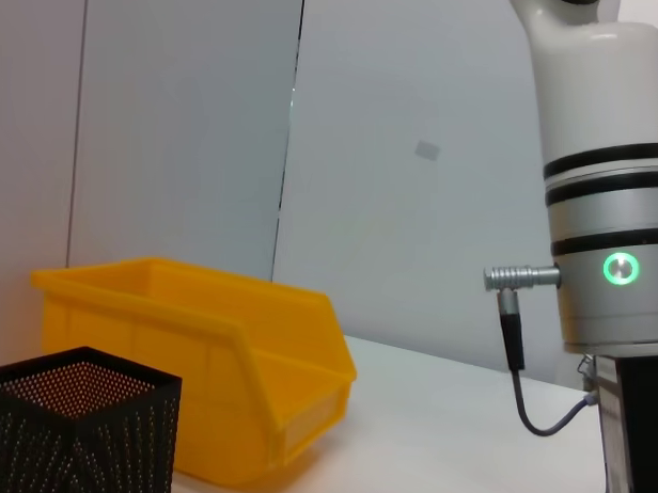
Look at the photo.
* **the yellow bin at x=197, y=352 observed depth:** 437 millimetres
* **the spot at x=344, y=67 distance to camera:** 890 millimetres
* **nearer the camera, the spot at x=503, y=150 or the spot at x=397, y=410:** The spot at x=397, y=410
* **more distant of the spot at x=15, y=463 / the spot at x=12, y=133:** The spot at x=12, y=133
